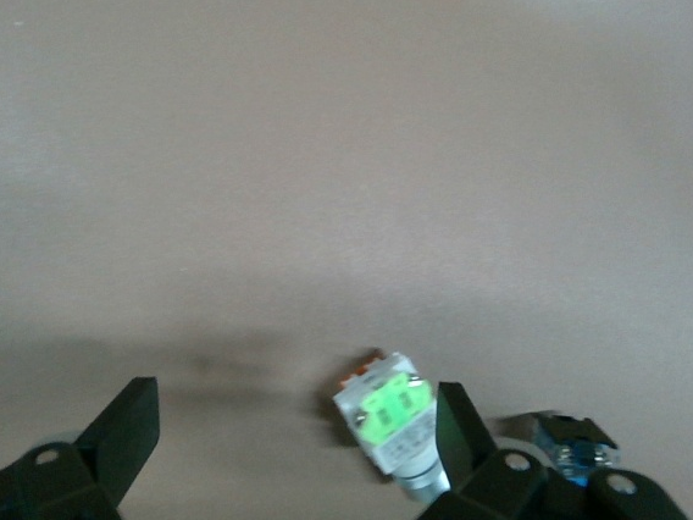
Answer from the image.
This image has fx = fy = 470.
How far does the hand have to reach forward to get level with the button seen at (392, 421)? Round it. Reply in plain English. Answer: Measured along the approach axis, the fingertips are short of the button seen at (392, 421) by 0.03 m.
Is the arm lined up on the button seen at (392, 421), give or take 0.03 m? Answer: no
